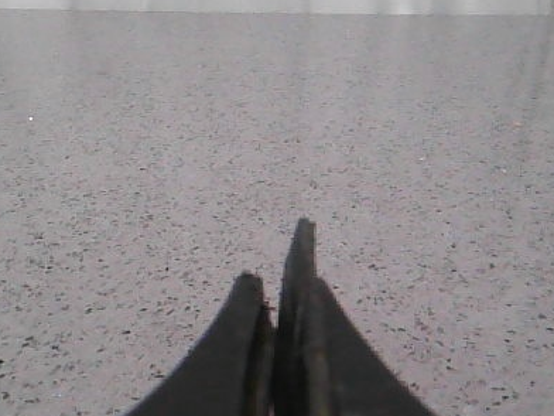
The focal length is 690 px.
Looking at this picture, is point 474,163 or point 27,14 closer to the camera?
point 474,163

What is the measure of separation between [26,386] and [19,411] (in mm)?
11

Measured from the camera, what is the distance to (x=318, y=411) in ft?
0.27

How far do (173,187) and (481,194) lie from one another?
0.16 m

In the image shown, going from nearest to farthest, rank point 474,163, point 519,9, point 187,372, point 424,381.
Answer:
point 187,372 < point 424,381 < point 474,163 < point 519,9

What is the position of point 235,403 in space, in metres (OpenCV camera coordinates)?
(-0.005, 0.022, 0.078)

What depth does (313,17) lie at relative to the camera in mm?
744

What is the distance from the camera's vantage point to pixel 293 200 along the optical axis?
352mm

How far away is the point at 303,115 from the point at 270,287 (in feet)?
0.67

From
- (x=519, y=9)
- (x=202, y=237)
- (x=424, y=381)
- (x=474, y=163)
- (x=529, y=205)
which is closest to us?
(x=424, y=381)

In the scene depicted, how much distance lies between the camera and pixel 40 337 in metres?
0.26

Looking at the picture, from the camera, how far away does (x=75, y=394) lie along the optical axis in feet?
0.76

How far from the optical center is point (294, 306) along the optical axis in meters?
0.11

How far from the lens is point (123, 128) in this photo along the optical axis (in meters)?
0.45

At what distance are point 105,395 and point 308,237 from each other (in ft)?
0.43

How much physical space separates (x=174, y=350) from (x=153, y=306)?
1.13 inches

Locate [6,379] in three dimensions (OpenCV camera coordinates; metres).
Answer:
(-0.090, 0.057, 0.238)

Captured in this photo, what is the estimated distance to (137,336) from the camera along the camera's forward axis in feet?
0.84

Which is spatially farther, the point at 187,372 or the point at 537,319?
the point at 537,319

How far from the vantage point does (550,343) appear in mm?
251

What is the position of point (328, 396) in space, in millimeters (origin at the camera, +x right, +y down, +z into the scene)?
(6, 21, 81)

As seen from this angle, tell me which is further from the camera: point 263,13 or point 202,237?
point 263,13

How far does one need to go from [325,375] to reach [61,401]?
16.7 centimetres
